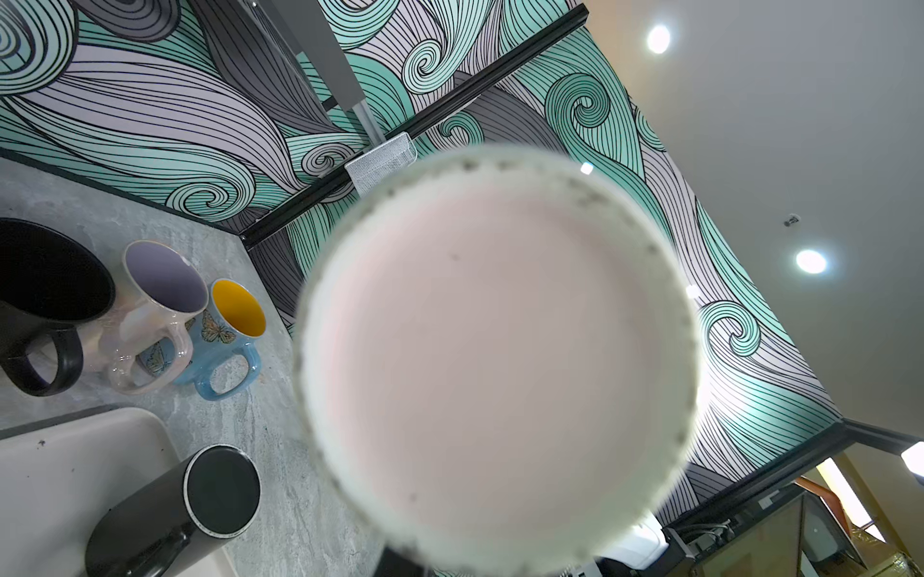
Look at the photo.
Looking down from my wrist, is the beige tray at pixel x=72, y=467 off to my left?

Yep

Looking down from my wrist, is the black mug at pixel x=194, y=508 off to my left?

Yep

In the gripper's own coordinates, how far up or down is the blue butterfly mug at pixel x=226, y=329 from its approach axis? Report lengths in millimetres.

116 mm down

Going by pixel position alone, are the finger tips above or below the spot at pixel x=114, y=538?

Above

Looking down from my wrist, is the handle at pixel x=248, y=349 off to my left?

Yep

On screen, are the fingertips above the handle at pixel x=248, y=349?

Nope

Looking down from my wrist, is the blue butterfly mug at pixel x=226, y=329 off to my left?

Yep

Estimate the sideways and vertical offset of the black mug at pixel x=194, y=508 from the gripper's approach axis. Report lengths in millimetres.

210 mm left, 172 mm down

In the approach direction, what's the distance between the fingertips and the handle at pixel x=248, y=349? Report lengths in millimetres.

About 281 mm

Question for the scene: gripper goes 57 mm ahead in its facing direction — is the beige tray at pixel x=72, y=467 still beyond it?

Yep

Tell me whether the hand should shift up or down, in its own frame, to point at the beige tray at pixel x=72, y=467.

Down

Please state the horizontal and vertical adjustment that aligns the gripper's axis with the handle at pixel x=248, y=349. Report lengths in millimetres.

258 mm left, 152 mm down

